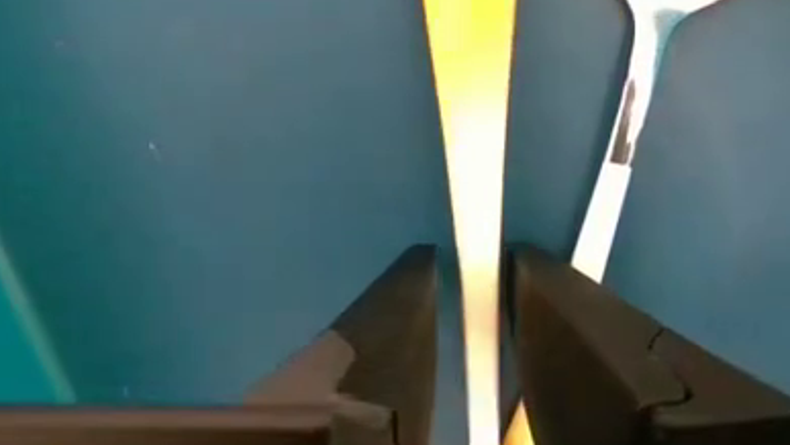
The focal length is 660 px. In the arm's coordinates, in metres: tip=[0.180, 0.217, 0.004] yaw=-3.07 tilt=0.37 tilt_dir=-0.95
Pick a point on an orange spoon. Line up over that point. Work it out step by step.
Orange spoon: pixel (466, 35)
Where the gripper would land: (477, 272)
Offset right in the image ≈ -0.002 m
Offset up in the image ≈ 0.038 m
Image right, in the arm's axes = (cos(yaw), sin(yaw)) = (cos(-3.07), sin(-3.07)) = (-0.997, -0.072)
Image up, in the arm's axes = (-sin(yaw), cos(yaw)) = (0.072, -0.997)
Move = offset right × image right + offset up × image up = -0.002 × (-0.997, -0.072) + 0.038 × (0.072, -0.997) = (0.005, -0.038) m
Target = tip + move = (0.180, 0.217) + (0.005, -0.038) = (0.185, 0.179) m
Distance to move = √(0.005² + (-0.038)²) = 0.038 m
Lined up before the move (within 0.02 m)? 0.038 ≥ 0.02, so no
